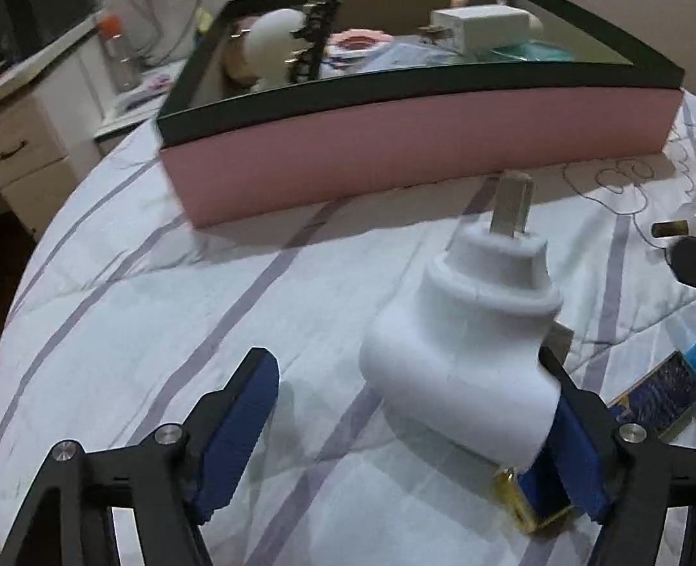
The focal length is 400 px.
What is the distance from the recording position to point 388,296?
0.14 meters

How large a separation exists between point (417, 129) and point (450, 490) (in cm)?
13.7

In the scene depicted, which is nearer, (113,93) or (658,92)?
(658,92)

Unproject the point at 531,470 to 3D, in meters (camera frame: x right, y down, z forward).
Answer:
(0.046, 0.050, 0.087)

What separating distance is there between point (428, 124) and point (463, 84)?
0.075 ft

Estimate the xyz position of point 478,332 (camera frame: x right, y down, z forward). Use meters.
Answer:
(0.028, 0.011, 0.083)

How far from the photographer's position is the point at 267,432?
0.382 ft

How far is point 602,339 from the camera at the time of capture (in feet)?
0.39

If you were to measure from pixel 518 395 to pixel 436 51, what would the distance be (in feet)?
0.65

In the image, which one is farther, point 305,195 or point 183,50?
point 183,50

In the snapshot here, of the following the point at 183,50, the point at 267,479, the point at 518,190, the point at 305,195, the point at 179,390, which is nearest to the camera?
the point at 518,190

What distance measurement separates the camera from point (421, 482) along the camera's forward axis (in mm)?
102

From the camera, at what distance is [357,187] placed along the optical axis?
176 millimetres

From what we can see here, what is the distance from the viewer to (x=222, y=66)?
24.4 centimetres

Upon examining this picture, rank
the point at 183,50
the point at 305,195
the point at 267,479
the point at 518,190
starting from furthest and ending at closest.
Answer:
1. the point at 183,50
2. the point at 305,195
3. the point at 267,479
4. the point at 518,190

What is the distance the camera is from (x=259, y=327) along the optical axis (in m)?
0.14

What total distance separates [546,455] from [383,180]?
132 millimetres

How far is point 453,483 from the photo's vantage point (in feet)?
0.33

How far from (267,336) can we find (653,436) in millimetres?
120

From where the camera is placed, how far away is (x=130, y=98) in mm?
936

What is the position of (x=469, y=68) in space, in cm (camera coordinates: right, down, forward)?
(4.7, -8.6, 13.7)

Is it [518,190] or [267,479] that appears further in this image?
[267,479]

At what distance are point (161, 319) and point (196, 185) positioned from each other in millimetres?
59
